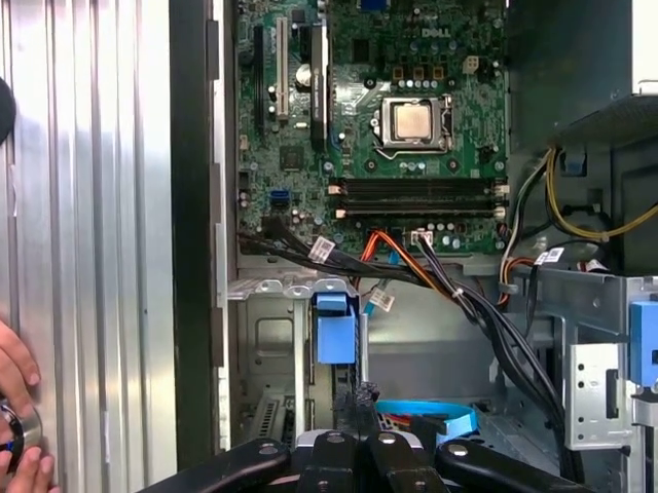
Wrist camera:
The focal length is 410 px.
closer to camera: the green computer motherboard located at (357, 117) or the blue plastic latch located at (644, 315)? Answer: The blue plastic latch
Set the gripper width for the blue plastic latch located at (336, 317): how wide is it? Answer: 2.1 centimeters
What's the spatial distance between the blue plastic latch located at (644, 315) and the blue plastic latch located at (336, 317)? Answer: 16.9 centimeters
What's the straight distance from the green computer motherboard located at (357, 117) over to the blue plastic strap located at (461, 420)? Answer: 27.1 centimeters
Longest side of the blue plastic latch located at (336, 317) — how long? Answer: 4.0 centimeters
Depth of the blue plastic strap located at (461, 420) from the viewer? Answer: 19.4 centimeters
